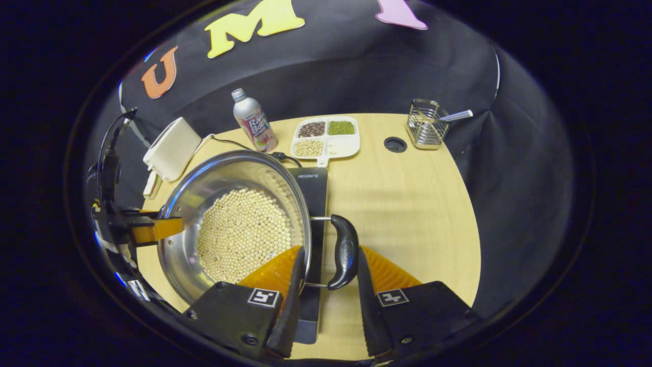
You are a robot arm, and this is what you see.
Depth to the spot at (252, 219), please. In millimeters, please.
Somewhere near 224 mm.
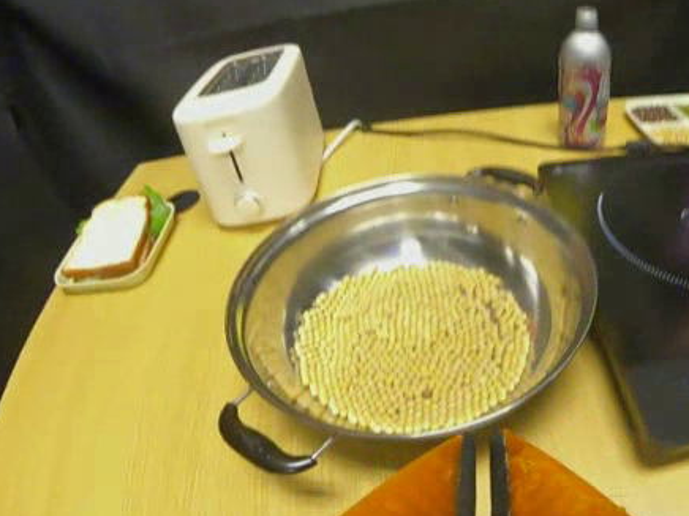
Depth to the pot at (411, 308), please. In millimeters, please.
Somewhere near 403 mm.
